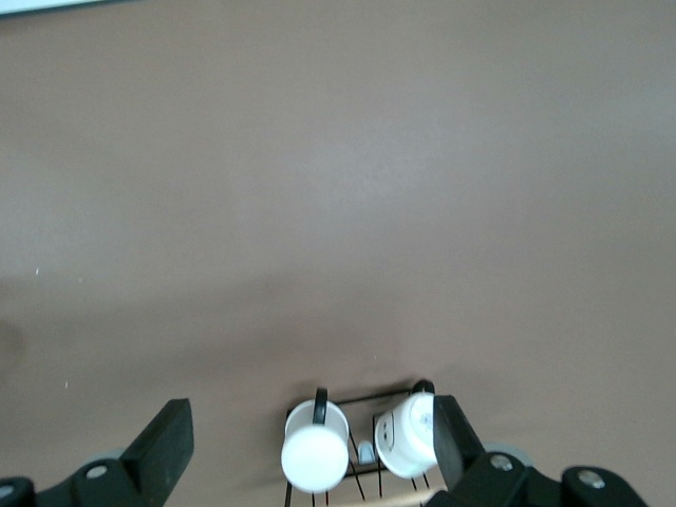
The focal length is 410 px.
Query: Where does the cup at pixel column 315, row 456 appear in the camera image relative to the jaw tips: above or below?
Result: below
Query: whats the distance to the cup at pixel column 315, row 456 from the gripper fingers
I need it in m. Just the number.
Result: 0.401
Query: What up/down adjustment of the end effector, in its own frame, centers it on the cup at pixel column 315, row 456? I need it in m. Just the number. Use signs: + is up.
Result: -0.234
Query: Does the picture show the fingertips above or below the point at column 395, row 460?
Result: above
